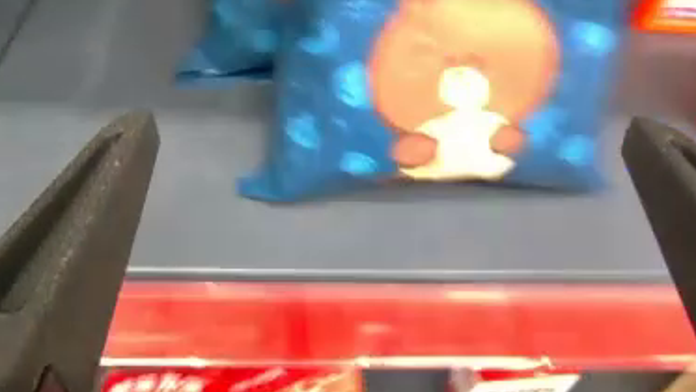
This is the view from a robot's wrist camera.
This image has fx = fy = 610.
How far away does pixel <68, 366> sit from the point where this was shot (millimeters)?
84 mm.
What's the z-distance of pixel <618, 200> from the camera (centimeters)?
Estimated at 35.0 cm.
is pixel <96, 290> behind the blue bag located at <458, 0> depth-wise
No
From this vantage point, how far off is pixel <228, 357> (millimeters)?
It's about 314 mm away.
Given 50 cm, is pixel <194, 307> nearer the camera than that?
Yes
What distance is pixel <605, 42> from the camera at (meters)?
Somewhere near 0.290 m.
